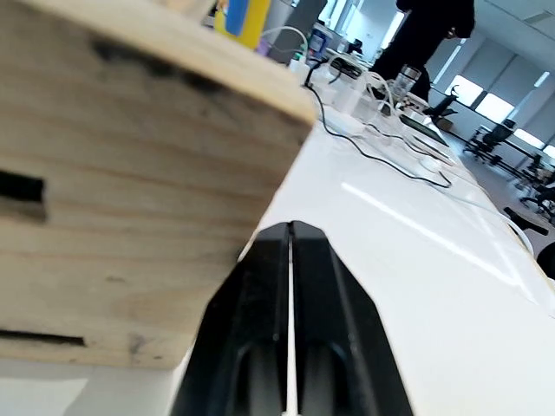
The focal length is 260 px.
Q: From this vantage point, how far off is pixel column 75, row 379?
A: 4 inches
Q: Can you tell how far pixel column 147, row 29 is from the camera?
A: 2 inches
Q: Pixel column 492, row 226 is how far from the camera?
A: 22 inches
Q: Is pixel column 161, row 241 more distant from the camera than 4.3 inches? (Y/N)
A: N
